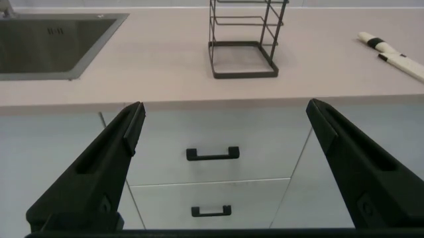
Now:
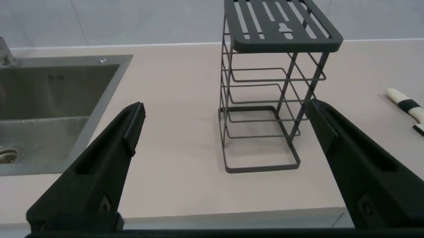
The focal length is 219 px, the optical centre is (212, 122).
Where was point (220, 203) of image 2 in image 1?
[208, 94]
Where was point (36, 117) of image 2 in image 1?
[33, 72]
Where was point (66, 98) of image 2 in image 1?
[64, 52]
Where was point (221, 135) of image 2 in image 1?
[210, 56]
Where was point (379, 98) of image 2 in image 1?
[352, 41]
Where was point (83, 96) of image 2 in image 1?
[81, 50]
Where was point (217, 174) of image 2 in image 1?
[206, 80]
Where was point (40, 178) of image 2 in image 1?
[44, 80]
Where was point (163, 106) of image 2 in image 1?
[157, 43]
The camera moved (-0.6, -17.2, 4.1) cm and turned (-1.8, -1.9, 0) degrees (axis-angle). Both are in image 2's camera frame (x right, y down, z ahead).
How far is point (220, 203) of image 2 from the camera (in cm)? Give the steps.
Same point in image 1: (208, 94)
Lens distortion: small
Corrected for the turn = (208, 94) rotated by (1.8, 1.9, 0) degrees = (215, 87)
Parallax in y = 87 - 203 = -116 px
Pixels from centre = 87 - 122 = -35 px
Depth = (focal length * move down - pixels from centre * move ahead) / parallax = (219 * (-17.2) - (-35) * 4.1) / (-116) = (-3766.8 - (-143.5)) / (-116) = -3623.3 / (-116) = 31.2 cm
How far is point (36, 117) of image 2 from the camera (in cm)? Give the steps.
Same point in image 1: (33, 72)
Lens distortion: small
Corrected for the turn = (33, 72) rotated by (1.8, 1.9, 0) degrees = (44, 66)
Parallax in y = 66 - 117 = -51 px
Pixels from centre = 66 - 122 = -56 px
Depth = (focal length * move down - pixels from centre * move ahead) / parallax = (219 * (-17.2) - (-56) * 4.1) / (-51) = (-3766.8 - (-229.6)) / (-51) = -3537.2 / (-51) = 69.4 cm
